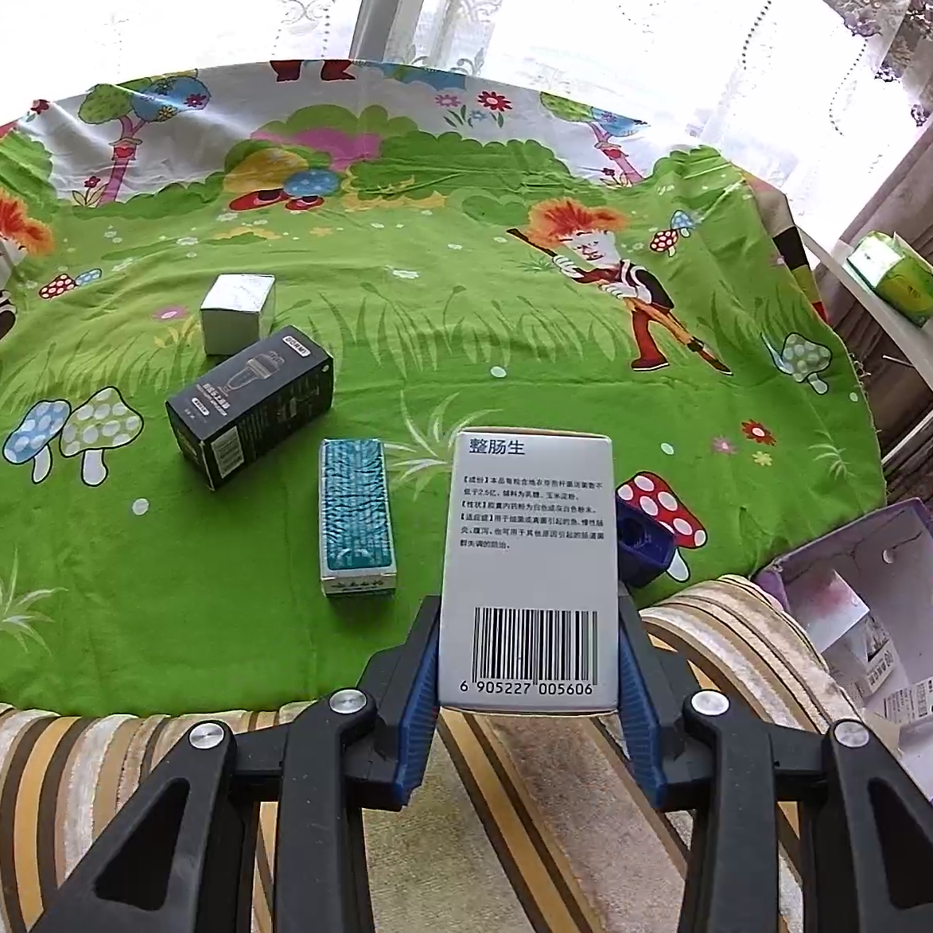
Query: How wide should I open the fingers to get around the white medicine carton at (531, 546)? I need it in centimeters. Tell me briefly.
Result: The white medicine carton at (531, 546): about 3.8 cm.
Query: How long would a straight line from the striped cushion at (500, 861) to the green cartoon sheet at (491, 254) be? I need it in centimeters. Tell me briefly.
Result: Looks like 43.8 cm.
